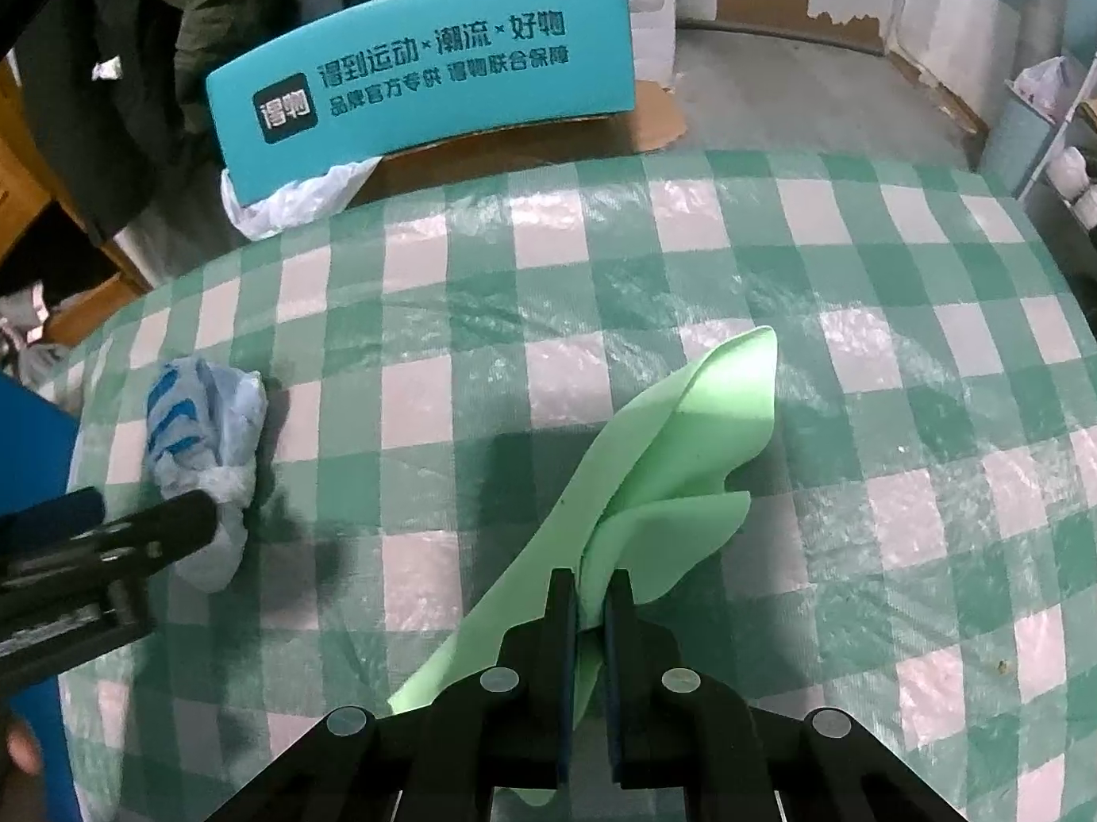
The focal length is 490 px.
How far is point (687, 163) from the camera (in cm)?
18.8
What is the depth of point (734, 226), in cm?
18.6
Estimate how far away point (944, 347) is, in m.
0.17
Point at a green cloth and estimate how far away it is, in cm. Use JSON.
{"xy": [648, 506], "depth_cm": 13.0}
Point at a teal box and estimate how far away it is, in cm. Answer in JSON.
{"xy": [525, 44], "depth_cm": 25.9}
